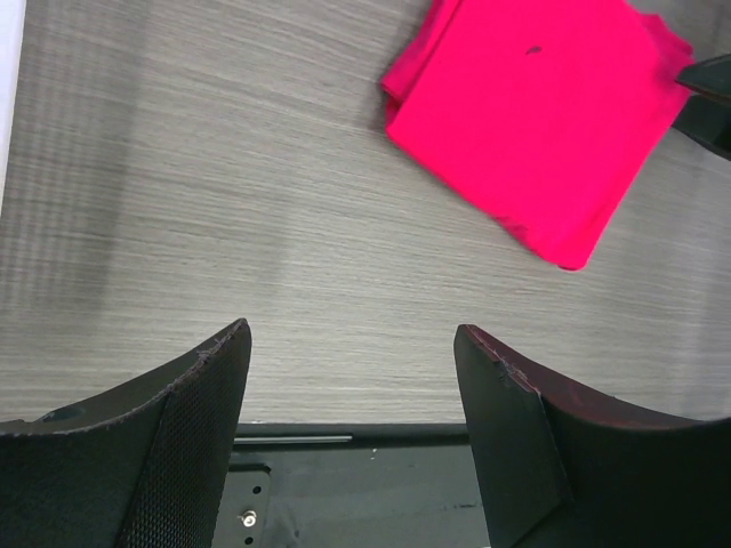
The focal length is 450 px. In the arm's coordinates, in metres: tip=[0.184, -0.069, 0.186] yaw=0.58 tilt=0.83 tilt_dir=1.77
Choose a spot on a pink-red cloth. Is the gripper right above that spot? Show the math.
Pink-red cloth: pixel (537, 105)
Spot straight below the gripper: (263, 273)
Error right in the picture ≈ 0.215 m
Error up in the picture ≈ 0.128 m
Picture right, in the arm's axes = (cos(yaw), sin(yaw)) = (cos(0.58), sin(0.58)) = (0.836, 0.548)
Picture up, in the arm's axes = (-sin(yaw), cos(yaw)) = (-0.548, 0.836)
Move = error right × picture right + error up × picture up = 0.215 × (0.836, 0.548) + 0.128 × (-0.548, 0.836) = (0.110, 0.225) m
Goal = tip + move = (0.184, -0.069) + (0.110, 0.225) = (0.294, 0.156) m
Length of the move = √(0.110² + 0.225²) = 0.250 m
Lined up (within 0.02 m)? 0.250 ≥ 0.02, so no
